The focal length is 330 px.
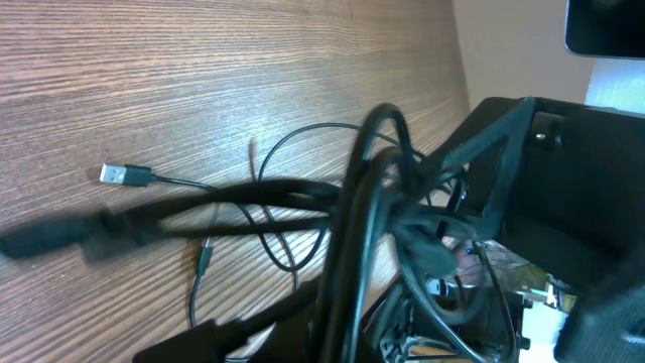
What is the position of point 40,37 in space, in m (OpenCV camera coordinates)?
(-0.167, -0.085, 0.191)

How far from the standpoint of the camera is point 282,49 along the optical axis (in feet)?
1.121

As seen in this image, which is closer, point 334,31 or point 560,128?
point 560,128

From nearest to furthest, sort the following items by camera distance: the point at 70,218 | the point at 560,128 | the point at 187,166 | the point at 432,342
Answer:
the point at 560,128 < the point at 70,218 < the point at 187,166 < the point at 432,342

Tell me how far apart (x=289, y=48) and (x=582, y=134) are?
0.952 feet

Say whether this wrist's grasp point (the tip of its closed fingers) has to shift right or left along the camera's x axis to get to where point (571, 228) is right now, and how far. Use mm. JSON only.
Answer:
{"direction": "right", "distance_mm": 101}

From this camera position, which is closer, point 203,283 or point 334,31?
point 203,283

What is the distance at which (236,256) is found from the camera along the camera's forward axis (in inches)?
11.27

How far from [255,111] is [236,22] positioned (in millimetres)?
82

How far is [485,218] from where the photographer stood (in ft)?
0.480

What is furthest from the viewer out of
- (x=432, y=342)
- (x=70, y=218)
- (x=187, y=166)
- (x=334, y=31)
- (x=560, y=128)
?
(x=432, y=342)

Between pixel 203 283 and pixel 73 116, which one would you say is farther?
pixel 203 283

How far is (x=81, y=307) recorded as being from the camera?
0.199 metres

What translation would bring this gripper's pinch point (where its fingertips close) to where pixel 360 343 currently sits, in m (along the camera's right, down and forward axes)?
(0.008, -0.004, -0.035)

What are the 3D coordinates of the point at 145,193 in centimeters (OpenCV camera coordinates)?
(-12.6, 0.7, 23.1)

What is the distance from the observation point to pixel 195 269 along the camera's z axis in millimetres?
256

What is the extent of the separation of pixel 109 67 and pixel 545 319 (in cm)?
48.0

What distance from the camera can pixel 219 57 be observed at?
28.3 centimetres

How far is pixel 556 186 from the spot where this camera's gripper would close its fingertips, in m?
0.109

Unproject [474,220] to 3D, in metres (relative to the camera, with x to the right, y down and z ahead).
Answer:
(0.067, 0.017, 0.144)

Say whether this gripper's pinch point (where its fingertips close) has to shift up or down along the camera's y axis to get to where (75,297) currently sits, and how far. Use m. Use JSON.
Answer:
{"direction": "down", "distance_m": 0.037}

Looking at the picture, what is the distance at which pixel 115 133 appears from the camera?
0.716 feet

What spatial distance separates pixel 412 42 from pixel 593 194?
20.94 inches

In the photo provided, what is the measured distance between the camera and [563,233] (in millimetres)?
132

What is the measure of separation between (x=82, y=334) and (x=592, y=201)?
0.276 meters

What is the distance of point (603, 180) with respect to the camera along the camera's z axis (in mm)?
121

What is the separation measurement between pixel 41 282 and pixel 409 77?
0.553 metres
